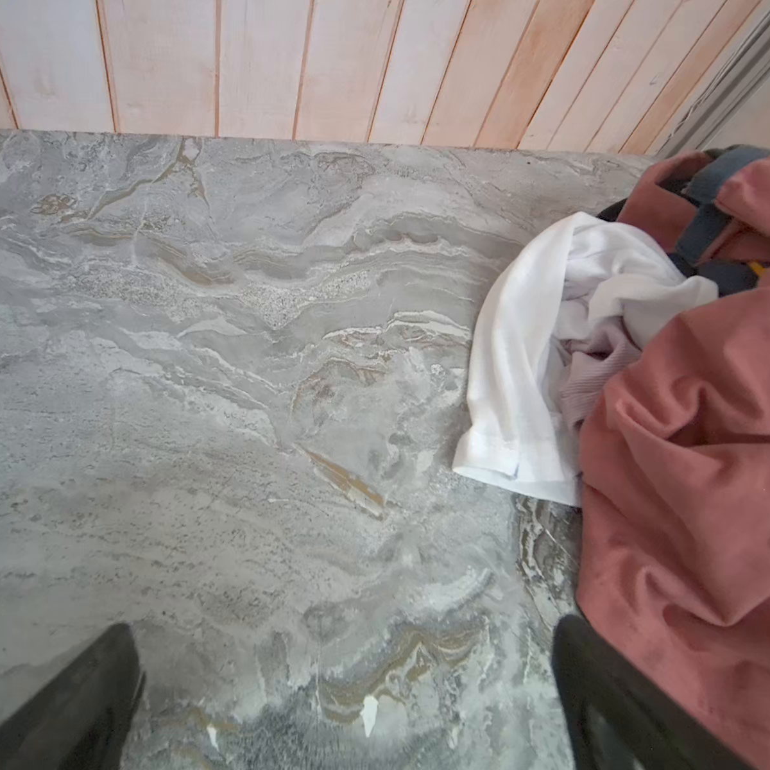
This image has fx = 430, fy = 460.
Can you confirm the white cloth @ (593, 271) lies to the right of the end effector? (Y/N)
Y
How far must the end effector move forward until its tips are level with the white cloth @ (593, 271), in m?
0.219 m
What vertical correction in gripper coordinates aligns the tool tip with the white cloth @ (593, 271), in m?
up by 0.029 m
